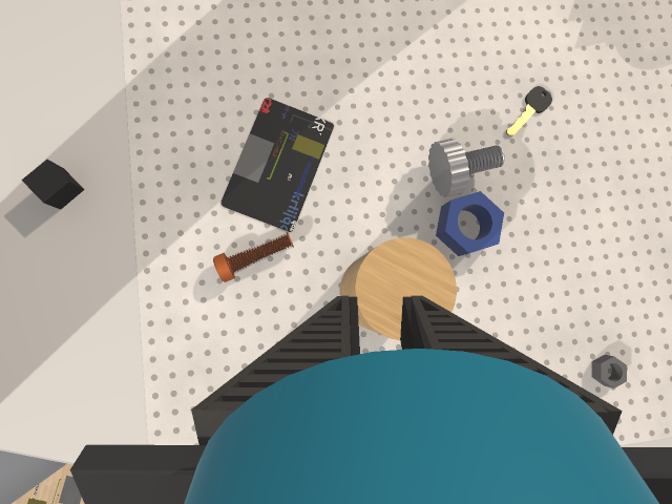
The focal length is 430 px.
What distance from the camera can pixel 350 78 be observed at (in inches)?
12.52

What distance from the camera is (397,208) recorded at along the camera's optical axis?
310 mm

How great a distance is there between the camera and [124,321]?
28.5 centimetres

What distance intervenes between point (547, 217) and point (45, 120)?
1.192 feet

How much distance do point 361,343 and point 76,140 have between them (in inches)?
9.50

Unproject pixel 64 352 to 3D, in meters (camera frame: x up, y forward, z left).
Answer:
(-0.065, 0.279, 0.176)

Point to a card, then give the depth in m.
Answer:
[277,165], 0.305 m

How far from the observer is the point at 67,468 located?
0.879 meters

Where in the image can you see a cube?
(53, 185)

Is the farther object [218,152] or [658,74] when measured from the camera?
[658,74]

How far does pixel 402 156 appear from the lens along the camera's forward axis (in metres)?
0.315

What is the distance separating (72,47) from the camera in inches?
11.88

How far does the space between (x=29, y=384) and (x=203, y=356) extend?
0.358 feet

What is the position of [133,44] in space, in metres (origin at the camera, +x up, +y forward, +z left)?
(0.148, 0.306, 0.144)

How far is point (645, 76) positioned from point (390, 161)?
0.220m

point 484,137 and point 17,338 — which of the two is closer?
point 17,338

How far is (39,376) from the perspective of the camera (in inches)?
10.87

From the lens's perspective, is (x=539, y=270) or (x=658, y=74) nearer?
(x=539, y=270)

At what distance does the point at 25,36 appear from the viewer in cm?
29.9

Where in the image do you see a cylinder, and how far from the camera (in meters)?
[397, 279], 0.223 meters

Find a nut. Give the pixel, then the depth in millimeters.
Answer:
[484, 217], 304 millimeters

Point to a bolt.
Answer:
[457, 167]

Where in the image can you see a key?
(531, 107)
